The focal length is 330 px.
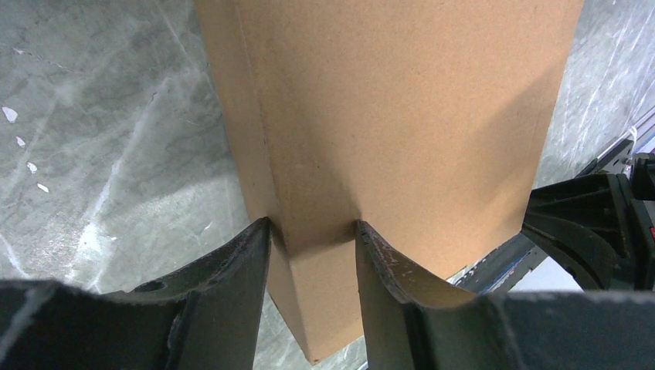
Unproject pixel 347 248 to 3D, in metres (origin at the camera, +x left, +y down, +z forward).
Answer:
(-0.010, 0.029, 0.155)

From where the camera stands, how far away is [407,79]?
0.435ft

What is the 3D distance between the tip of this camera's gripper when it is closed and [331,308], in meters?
0.05

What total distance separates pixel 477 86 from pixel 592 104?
321 mm

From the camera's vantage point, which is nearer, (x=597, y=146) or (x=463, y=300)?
(x=463, y=300)

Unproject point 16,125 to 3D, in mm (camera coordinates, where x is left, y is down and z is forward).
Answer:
(113, -23, 120)

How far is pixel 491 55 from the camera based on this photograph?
15.6 cm

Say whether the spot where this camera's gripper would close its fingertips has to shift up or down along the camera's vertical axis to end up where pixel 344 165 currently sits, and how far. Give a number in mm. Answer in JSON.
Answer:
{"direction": "up", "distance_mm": 26}

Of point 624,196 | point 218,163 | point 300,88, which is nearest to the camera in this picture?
point 300,88

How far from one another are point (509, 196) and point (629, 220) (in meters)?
0.06

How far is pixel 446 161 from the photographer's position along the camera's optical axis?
6.63 inches

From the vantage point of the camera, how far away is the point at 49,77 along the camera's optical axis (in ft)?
0.39

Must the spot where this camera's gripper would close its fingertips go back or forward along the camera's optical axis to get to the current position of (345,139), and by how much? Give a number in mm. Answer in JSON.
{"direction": "back", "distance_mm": 21}

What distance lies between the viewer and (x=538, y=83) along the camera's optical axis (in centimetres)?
18.8

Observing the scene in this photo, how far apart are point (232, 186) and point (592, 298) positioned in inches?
6.40

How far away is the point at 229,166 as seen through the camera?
0.17 m

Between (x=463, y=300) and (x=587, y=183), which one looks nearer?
(x=463, y=300)

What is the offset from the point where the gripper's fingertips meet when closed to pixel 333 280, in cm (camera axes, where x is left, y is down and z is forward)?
(-0.9, 2.7, 1.0)

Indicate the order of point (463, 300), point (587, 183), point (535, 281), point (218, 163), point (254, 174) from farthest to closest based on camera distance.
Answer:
point (535, 281) > point (587, 183) > point (218, 163) > point (254, 174) > point (463, 300)

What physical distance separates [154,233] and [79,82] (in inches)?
2.92

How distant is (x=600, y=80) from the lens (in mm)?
362

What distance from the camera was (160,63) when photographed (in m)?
0.14

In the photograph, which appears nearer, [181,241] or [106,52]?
[106,52]

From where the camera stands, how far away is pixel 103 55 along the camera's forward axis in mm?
125

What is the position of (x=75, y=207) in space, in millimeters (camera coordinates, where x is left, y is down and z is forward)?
(107, 9, 141)

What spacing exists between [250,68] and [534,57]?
15.7cm

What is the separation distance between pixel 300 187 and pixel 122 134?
0.08 meters
